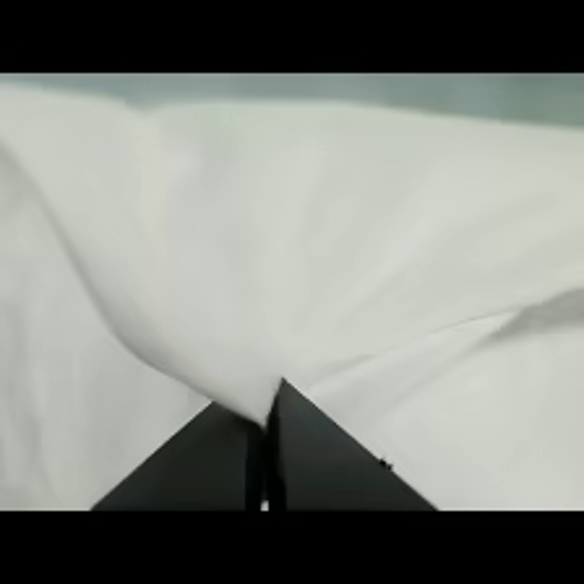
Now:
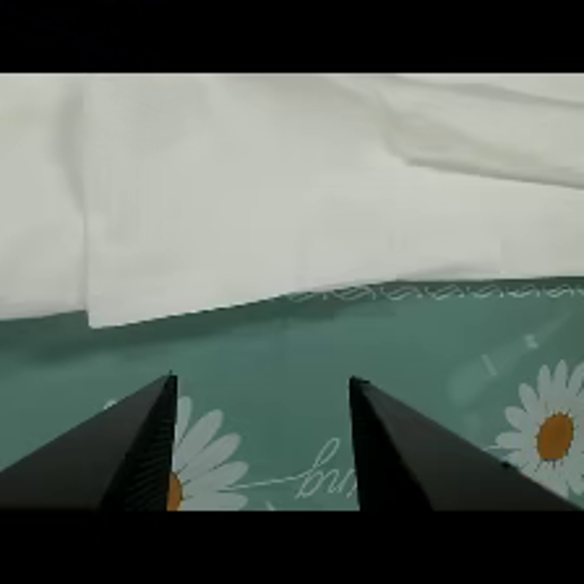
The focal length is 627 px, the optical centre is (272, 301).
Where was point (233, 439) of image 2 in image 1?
out of view
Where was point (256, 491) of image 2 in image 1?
out of view
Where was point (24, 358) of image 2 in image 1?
out of view
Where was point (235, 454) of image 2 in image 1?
out of view
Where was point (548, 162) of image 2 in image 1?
out of view
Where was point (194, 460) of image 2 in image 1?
out of view
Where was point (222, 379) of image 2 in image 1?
out of view
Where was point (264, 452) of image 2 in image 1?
out of view
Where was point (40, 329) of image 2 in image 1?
out of view
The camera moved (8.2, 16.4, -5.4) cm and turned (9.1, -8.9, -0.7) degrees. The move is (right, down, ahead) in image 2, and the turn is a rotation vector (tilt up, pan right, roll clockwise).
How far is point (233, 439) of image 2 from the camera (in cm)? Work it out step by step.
In image 1: out of view, so can't triangulate
Depth by eye ≈ 36.6 cm
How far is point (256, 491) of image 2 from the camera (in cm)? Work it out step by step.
In image 1: out of view, so can't triangulate
Depth by eye ≈ 37.7 cm
